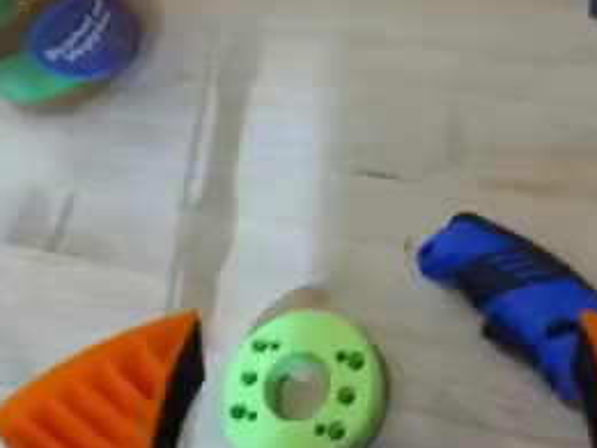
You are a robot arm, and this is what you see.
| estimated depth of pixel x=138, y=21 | 23.9 inches |
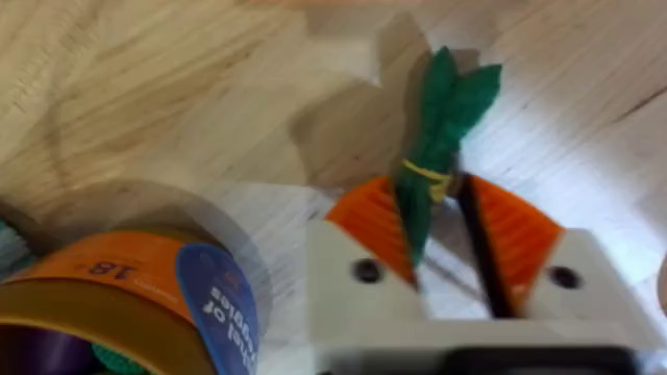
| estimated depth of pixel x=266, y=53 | 6.5 inches |
